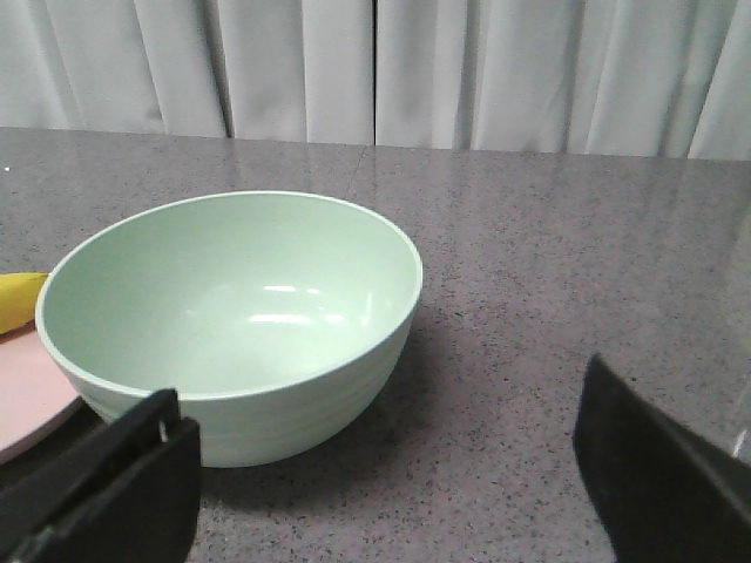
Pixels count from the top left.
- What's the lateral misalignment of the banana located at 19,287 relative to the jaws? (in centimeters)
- left by 25.7 centimeters
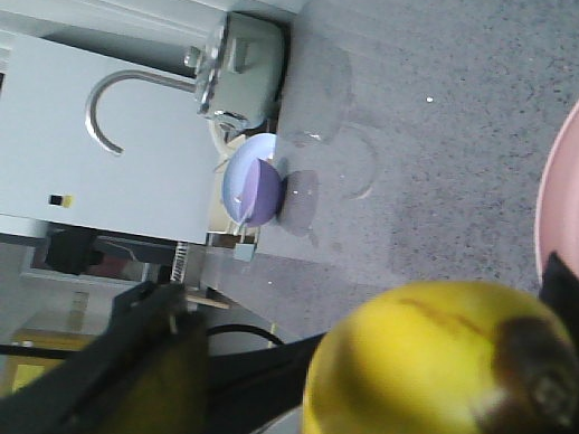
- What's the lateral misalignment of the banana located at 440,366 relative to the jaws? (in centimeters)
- right by 1.0 centimeters
